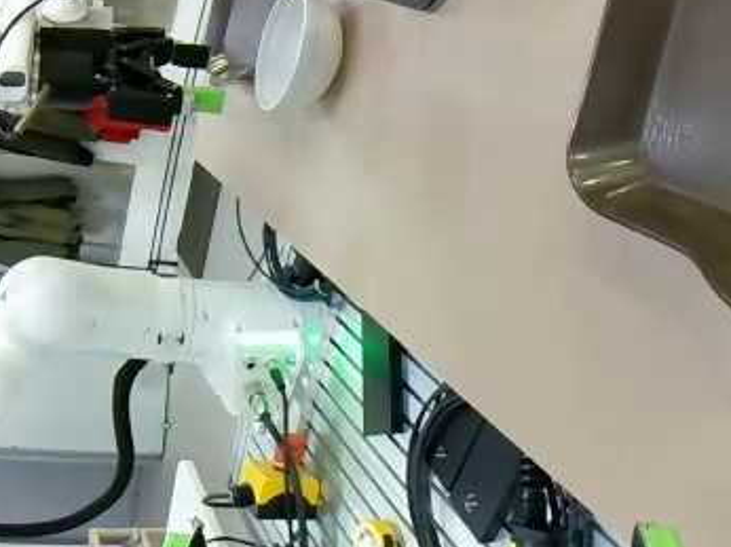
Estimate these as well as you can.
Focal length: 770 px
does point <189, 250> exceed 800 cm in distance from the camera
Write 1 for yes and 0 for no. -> 0
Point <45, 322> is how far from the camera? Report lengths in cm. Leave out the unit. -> 81.5
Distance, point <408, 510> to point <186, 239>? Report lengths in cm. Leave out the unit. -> 363.7
